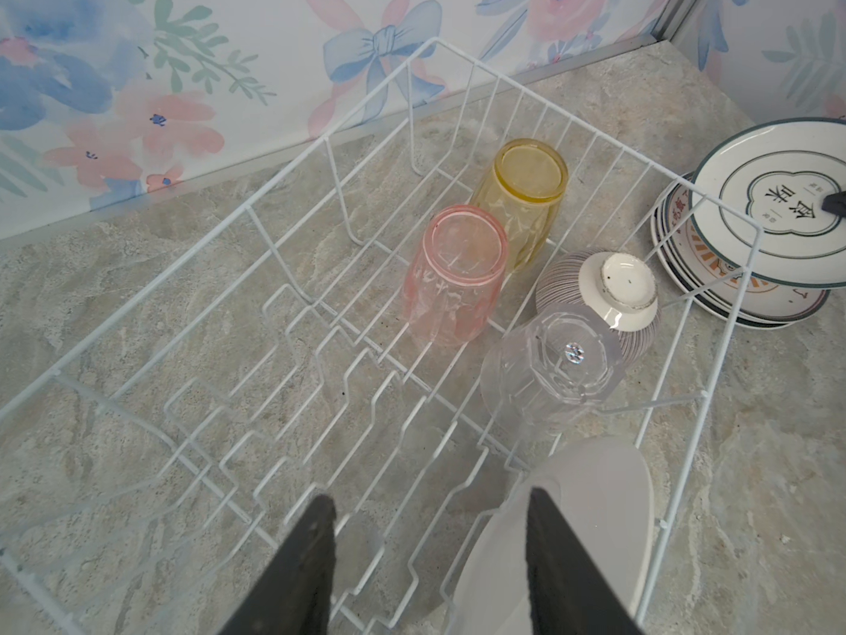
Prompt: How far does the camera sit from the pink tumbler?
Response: 28.4 cm

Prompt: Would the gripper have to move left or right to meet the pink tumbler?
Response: right

